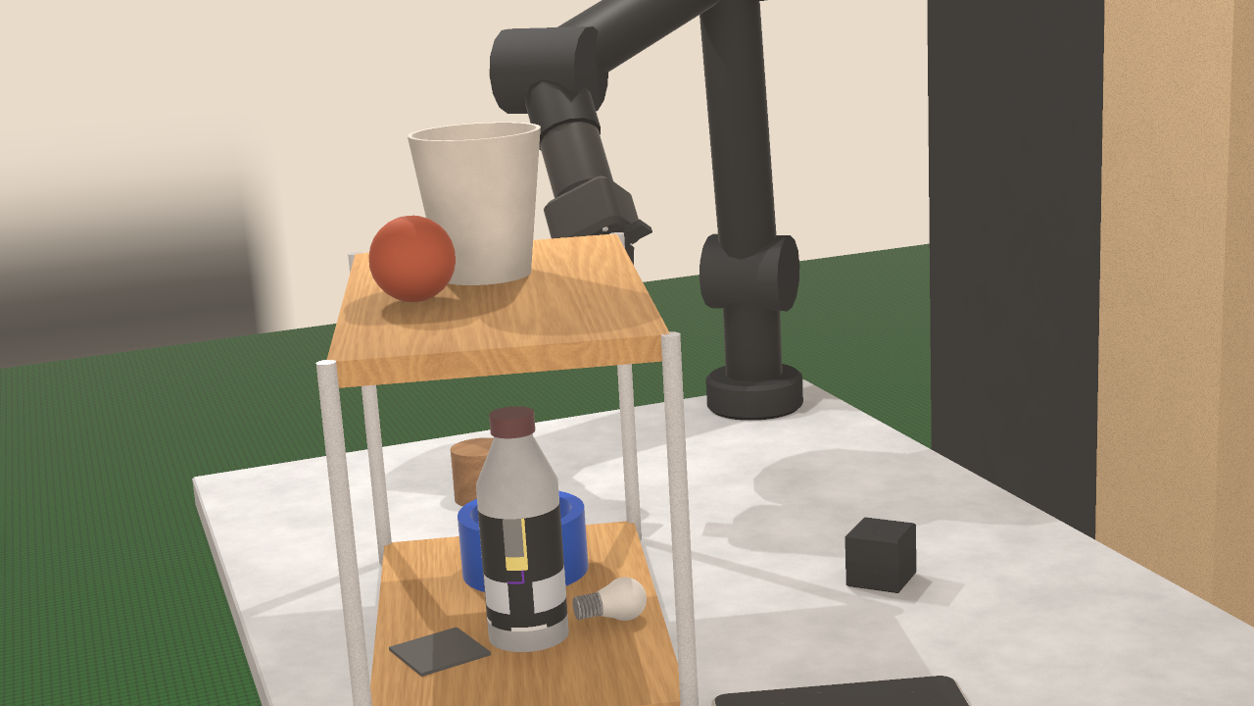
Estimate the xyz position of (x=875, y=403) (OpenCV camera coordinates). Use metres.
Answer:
(0.671, 0.136, 4.506)

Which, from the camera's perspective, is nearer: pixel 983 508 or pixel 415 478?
pixel 983 508

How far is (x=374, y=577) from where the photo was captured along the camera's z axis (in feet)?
4.292

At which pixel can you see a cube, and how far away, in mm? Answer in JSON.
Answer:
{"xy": [881, 554], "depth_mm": 1218}

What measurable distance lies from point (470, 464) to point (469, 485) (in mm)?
20

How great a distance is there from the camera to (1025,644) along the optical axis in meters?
1.127

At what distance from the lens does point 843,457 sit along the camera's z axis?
59.91 inches

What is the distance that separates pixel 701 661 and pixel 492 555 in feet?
0.524

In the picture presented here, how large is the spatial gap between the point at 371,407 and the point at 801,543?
356 millimetres

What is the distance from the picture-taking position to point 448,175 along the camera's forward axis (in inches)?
43.80

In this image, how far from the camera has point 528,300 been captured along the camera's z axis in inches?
42.77

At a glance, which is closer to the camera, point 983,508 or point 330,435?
point 330,435

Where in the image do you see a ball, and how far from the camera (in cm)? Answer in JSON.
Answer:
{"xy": [411, 258], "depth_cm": 106.8}

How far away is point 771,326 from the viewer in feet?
5.392

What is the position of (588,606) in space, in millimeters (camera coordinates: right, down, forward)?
(-27, 174, 1146)

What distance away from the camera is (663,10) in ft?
4.847

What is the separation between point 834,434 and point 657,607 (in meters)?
0.453

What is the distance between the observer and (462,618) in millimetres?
1183

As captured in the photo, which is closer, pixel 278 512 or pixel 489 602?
pixel 489 602
